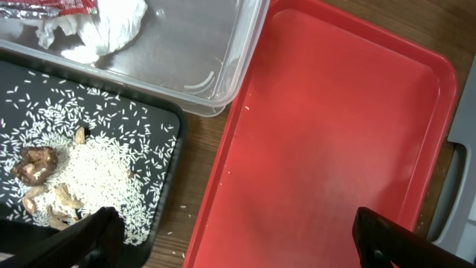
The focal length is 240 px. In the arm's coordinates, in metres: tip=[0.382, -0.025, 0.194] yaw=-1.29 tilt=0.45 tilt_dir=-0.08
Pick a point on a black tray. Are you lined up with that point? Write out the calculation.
Black tray: pixel (20, 234)
Going straight down, the gripper lands at: (210, 155)
Offset right in the picture ≈ -0.202 m
Offset up in the picture ≈ -0.082 m
Picture right, in the arm's axes = (cos(yaw), sin(yaw)) = (cos(-1.29), sin(-1.29)) = (0.277, -0.961)
Picture up, in the arm's axes = (-sin(yaw), cos(yaw)) = (0.961, 0.277)
Move = offset right × picture right + offset up × picture up = -0.202 × (0.277, -0.961) + (-0.082) × (0.961, 0.277) = (-0.135, 0.171) m
Goal = tip + move = (0.382, -0.025) + (-0.135, 0.171) = (0.247, 0.146) m
Distance to move = √((-0.135)² + 0.171²) = 0.218 m
Lined up (within 0.02 m)? 0.218 ≥ 0.02, so no
